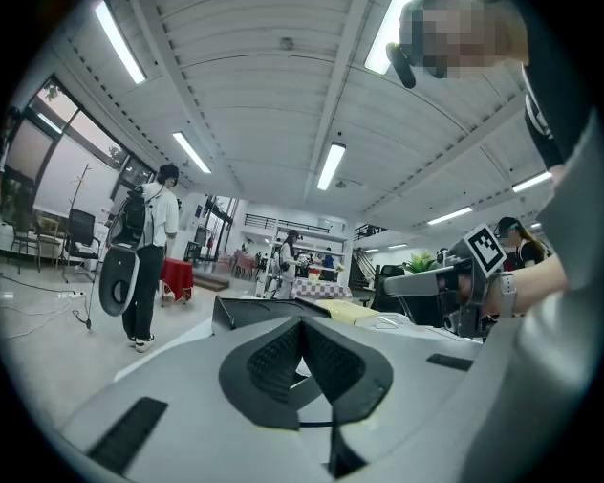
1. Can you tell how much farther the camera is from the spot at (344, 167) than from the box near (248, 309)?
around 2.30 metres
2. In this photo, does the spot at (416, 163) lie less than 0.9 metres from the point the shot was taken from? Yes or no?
no
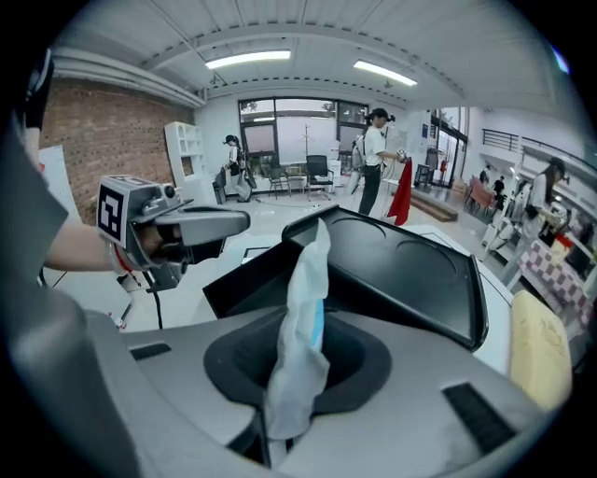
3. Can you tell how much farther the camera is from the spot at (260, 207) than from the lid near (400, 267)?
around 2.93 metres
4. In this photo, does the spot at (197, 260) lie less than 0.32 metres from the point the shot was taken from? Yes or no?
yes
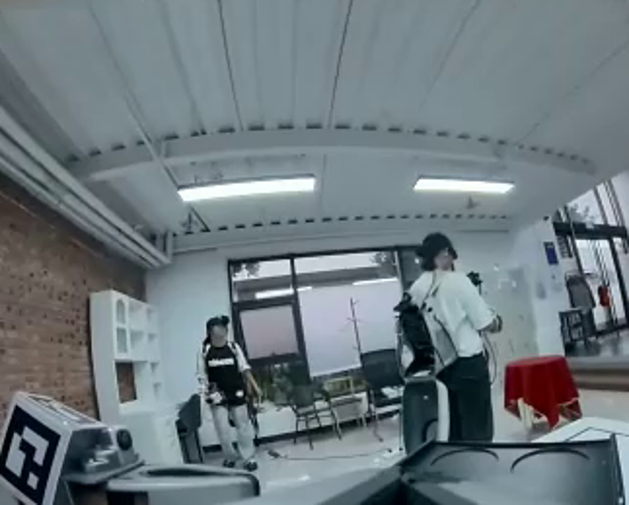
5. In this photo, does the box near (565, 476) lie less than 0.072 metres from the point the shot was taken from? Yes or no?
no
